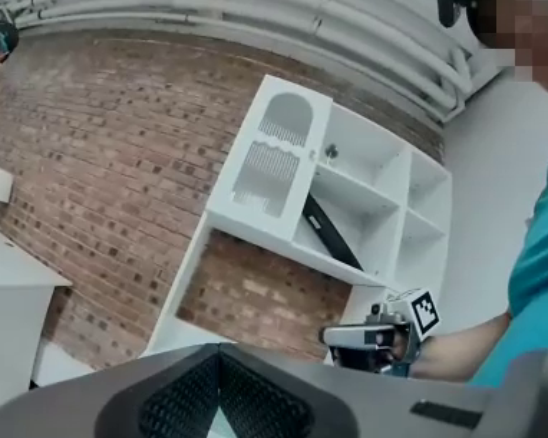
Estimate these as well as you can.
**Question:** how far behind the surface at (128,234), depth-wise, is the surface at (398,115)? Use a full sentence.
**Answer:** The depth offset of the surface at (398,115) relative to the surface at (128,234) is 60 cm.

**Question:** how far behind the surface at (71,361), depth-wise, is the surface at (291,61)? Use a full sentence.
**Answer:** The depth offset of the surface at (291,61) relative to the surface at (71,361) is 73 cm.

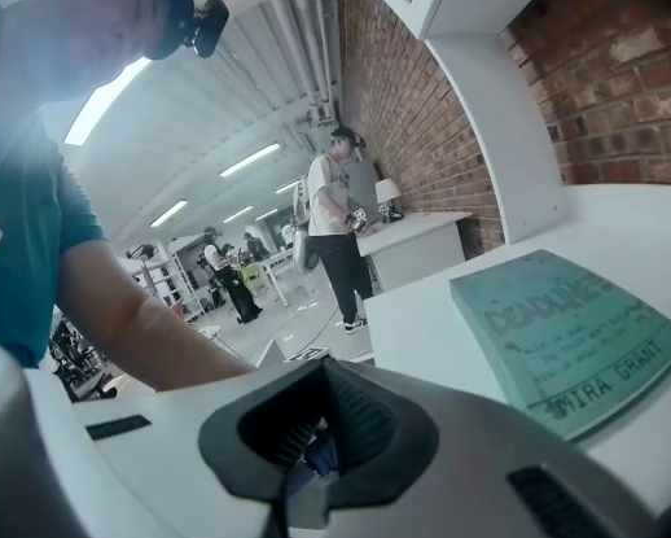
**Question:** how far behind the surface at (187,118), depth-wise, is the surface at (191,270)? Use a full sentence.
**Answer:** The depth offset of the surface at (191,270) relative to the surface at (187,118) is 257 cm.

